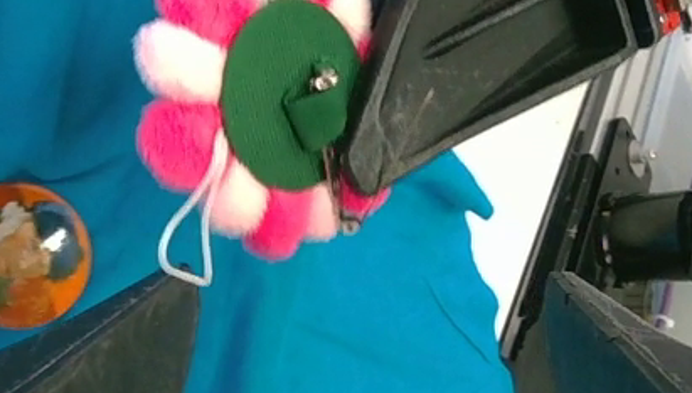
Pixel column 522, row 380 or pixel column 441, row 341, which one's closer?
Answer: pixel column 441, row 341
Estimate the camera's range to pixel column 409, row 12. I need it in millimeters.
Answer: 165
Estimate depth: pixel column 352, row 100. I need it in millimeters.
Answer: 168
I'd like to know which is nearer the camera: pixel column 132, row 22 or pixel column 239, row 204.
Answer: pixel column 239, row 204
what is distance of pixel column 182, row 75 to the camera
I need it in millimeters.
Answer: 140
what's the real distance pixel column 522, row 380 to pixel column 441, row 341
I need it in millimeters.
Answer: 87
